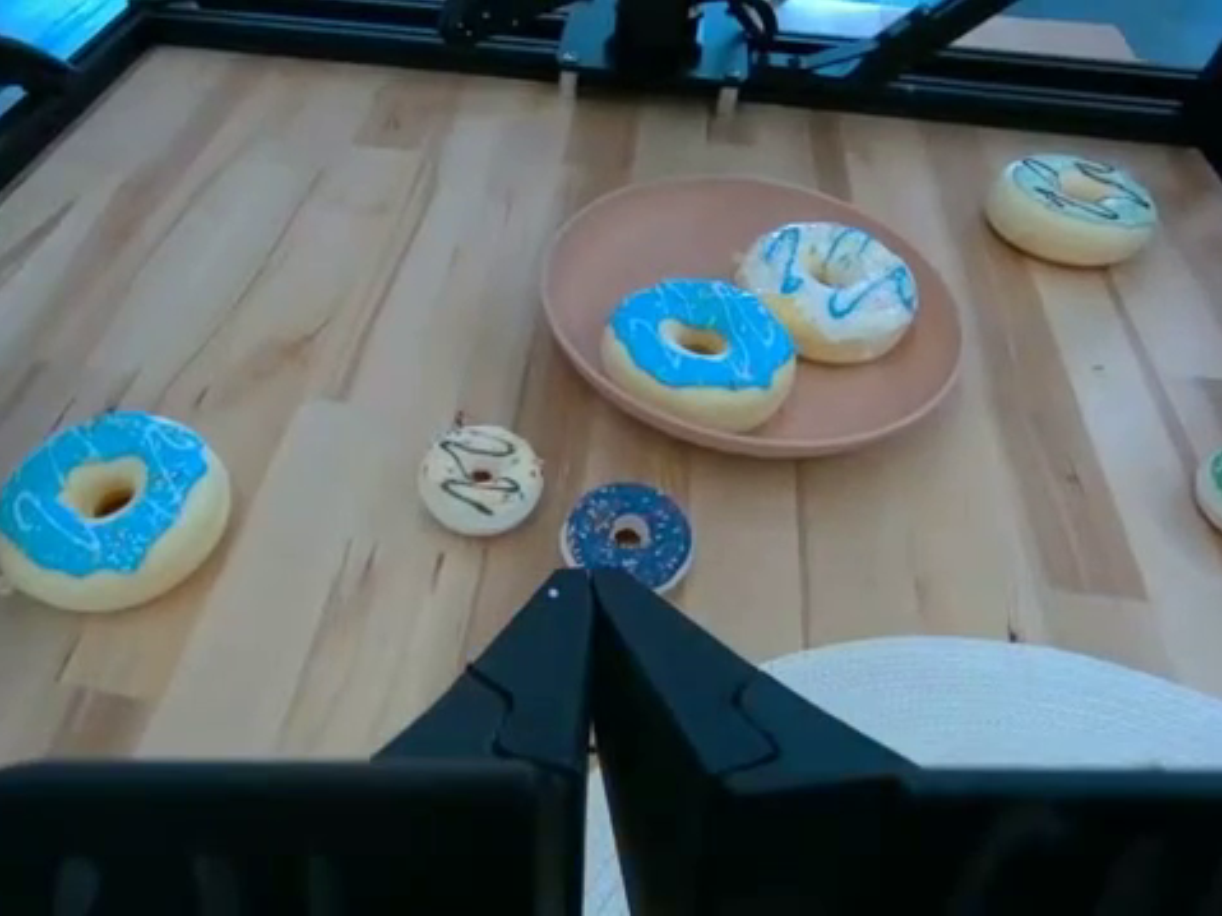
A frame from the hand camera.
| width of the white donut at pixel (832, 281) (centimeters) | 7.7 |
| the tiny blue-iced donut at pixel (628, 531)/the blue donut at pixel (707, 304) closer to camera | tiny blue-iced donut |
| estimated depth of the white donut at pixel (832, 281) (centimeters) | 37.1 |
